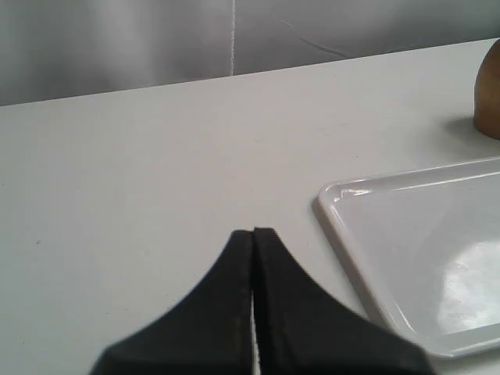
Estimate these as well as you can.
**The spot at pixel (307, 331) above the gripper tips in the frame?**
no

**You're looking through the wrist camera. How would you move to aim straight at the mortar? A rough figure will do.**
256 mm right / 4 mm up

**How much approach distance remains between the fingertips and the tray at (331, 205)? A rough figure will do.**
227 mm

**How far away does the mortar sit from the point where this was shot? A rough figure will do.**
413 mm

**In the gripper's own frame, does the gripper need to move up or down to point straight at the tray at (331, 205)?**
down

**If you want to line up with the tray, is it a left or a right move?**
right

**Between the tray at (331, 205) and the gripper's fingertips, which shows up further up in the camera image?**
the tray at (331, 205)

